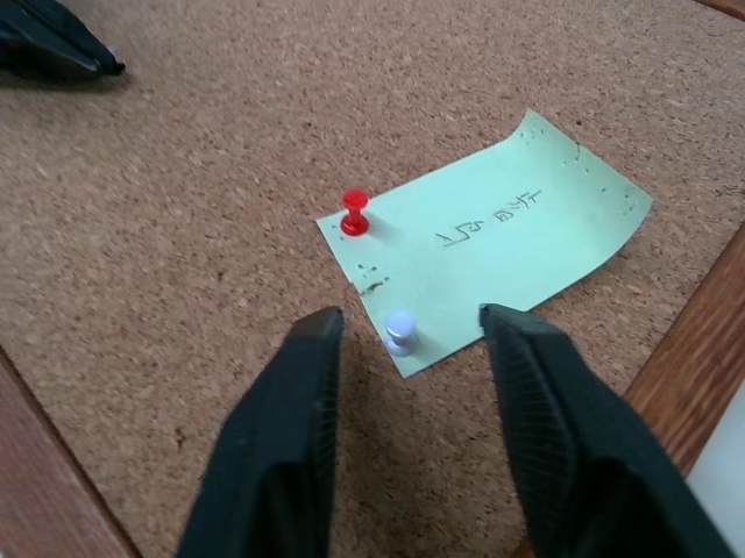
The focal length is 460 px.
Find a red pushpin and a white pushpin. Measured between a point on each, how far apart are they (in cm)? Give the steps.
Red pushpin: at (355, 212), depth ≈ 12.1 cm
White pushpin: at (398, 328), depth ≈ 10.7 cm
Difference across the image ≈ 3.1 cm
Depth difference = 12.1 − 10.7 = 1.4 cm
Total distance = √(difference across the image² + depth difference²) = √(3.1² + 1.4²) = 3.4 cm
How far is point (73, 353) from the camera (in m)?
0.11
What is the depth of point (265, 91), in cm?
15.3
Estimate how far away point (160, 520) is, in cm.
9.2
